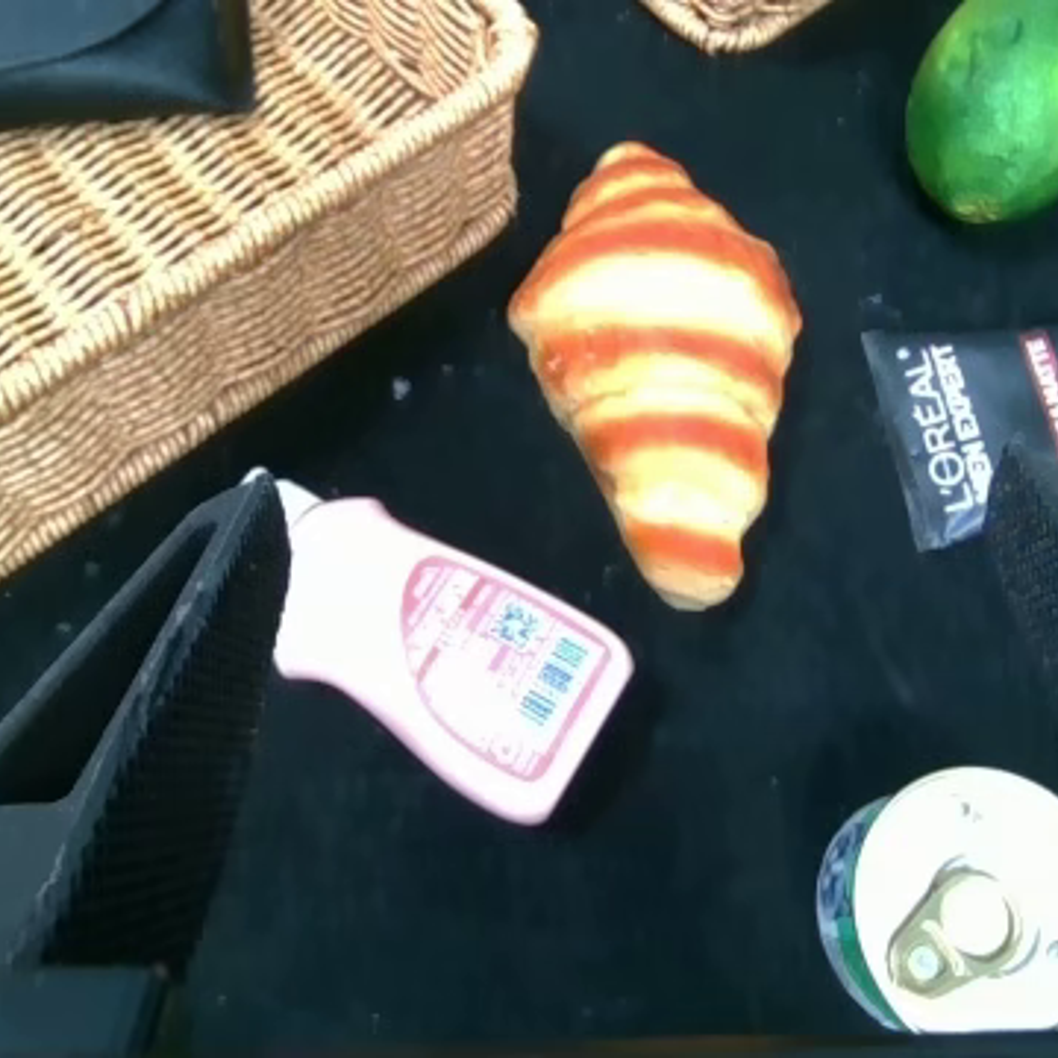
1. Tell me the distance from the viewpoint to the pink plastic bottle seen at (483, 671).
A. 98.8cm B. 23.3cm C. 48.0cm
B
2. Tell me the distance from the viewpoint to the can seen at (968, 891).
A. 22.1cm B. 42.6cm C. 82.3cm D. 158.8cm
A
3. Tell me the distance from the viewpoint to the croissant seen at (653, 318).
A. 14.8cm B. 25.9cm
B
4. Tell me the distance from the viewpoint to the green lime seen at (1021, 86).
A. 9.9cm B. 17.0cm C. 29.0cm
C
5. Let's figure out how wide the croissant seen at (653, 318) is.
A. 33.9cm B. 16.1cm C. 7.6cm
C
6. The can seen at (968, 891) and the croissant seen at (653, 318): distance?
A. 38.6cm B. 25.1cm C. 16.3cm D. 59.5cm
C
